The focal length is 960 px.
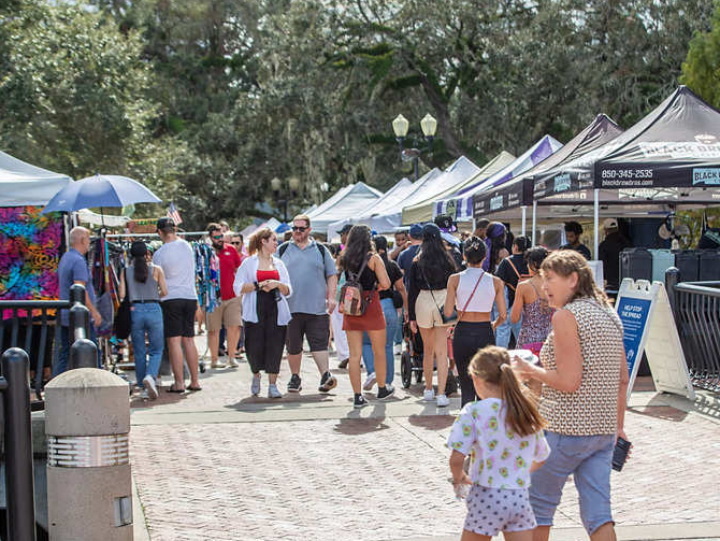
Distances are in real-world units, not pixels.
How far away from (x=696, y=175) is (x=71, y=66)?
17.9m

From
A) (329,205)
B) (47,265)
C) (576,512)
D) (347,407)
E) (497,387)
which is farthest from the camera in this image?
(329,205)

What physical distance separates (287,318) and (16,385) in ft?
19.4

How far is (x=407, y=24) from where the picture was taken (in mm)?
33196

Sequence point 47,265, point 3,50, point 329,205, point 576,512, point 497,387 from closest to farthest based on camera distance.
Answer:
point 497,387, point 576,512, point 47,265, point 3,50, point 329,205

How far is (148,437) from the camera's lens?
8.66 m

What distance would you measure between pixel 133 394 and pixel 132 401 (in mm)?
695

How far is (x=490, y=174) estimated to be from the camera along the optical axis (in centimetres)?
1989

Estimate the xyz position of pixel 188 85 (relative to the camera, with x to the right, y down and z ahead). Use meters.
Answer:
(-8.12, -8.76, 45.32)

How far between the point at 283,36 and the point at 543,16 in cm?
989

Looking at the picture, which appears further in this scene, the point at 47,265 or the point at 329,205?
the point at 329,205

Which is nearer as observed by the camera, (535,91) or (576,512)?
(576,512)

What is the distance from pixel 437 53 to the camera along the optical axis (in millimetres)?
33109

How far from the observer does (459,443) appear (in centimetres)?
416

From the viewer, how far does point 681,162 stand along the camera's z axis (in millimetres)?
11618

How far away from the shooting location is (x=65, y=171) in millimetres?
26105

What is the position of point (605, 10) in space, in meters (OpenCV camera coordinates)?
(7.90, -8.36, 30.80)

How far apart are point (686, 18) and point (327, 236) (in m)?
13.7

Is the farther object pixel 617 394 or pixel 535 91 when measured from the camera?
pixel 535 91

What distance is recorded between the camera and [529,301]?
7.97 metres

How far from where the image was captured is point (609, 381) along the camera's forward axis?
15.0 ft

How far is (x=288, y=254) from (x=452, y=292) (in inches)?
117

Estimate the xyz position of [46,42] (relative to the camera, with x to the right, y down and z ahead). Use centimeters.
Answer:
(-782, -569, 2386)
